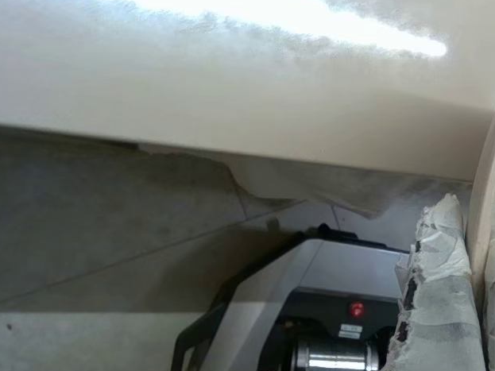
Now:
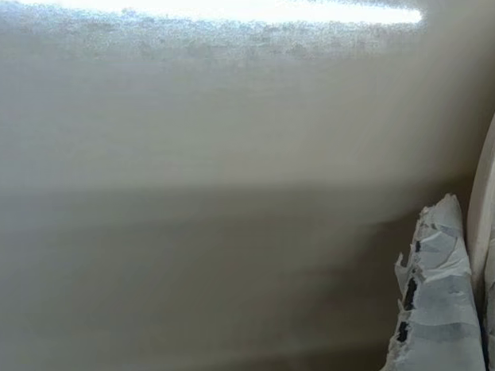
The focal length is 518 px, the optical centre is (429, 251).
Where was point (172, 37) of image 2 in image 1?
out of view
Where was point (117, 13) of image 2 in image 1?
out of view
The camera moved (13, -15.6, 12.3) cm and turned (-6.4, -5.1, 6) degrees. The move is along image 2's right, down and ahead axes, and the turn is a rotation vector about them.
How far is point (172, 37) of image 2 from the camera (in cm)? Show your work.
Same point in image 1: out of view, so can't triangulate
Depth by eye ≈ 11.8 cm
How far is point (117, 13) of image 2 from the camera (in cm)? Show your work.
Same point in image 1: out of view, so can't triangulate
Depth by eye ≈ 11.3 cm
